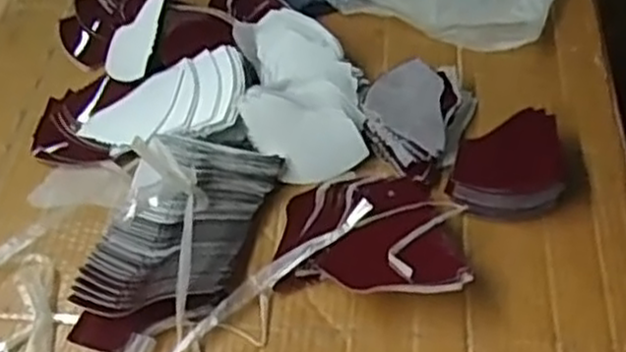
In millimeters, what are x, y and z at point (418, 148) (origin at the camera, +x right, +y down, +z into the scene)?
(87, -22, 623)

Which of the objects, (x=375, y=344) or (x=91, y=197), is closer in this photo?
(x=375, y=344)

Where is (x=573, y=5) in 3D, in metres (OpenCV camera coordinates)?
(0.256, -0.168, 0.742)

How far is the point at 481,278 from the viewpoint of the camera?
0.562 meters

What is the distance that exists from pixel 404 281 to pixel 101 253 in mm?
215

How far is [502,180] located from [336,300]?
166 millimetres

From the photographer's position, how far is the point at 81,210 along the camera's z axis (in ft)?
2.046

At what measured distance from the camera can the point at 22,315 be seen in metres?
0.574

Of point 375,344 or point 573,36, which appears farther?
point 573,36

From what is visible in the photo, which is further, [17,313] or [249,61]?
[249,61]

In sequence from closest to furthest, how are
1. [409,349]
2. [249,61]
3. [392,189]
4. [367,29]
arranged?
[409,349] → [392,189] → [249,61] → [367,29]

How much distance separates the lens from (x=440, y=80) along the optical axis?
664 mm

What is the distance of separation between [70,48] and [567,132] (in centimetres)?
48.4

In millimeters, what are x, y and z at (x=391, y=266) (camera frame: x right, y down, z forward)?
(56, 66, 544)

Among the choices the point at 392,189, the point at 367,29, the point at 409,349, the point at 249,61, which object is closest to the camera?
the point at 409,349

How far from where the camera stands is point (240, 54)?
25.75 inches

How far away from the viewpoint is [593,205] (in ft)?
1.979

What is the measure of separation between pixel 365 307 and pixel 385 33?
0.314 meters

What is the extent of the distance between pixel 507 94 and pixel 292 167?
20.9cm

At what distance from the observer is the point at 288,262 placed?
570 mm

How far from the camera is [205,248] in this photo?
567 millimetres

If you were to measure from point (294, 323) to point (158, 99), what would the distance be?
231mm

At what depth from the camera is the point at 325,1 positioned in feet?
2.522
